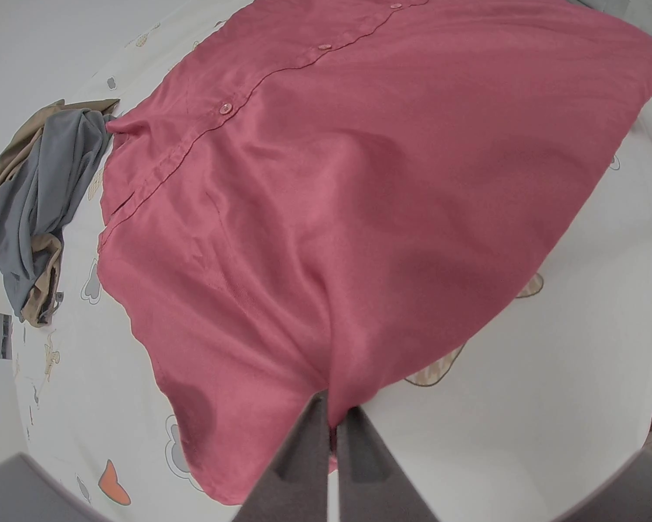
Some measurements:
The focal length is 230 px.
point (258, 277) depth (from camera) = 101 millimetres
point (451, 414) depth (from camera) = 74 millimetres
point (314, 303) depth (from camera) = 97 millimetres
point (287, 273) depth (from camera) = 100 millimetres
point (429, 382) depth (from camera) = 80 millimetres
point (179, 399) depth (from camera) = 101 millimetres
